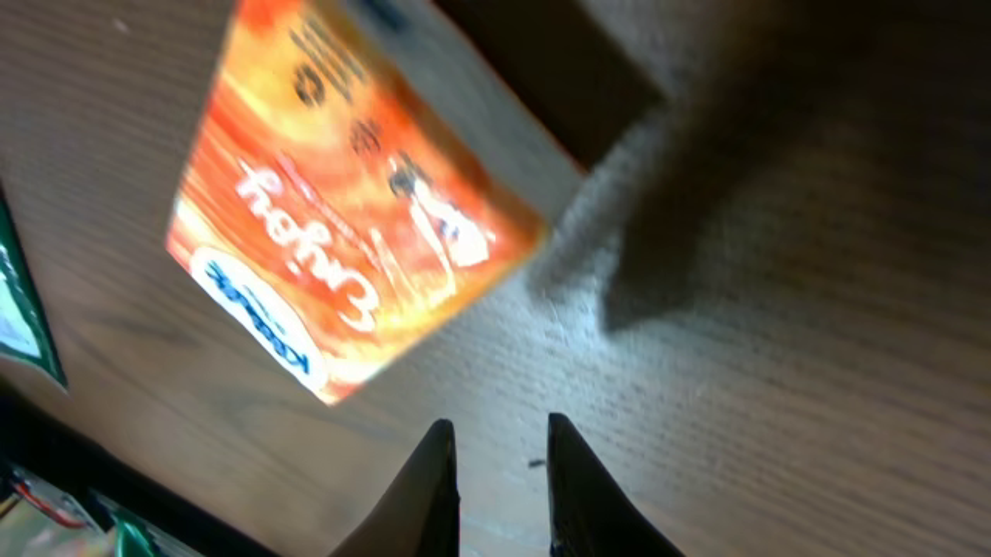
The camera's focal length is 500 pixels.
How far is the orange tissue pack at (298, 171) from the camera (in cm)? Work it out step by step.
True size ≈ 4.8 cm
Edge pixels: (212, 90), (450, 316)
Size in pixels = √((450 − 212)² + (316 − 90)²) = 328 px
Depth = focal length × true size ÷ size in pixels = 500 × 4.8 ÷ 328 = 7.3 cm
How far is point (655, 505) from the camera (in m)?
0.129
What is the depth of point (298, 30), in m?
0.062
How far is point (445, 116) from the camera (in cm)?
6.1
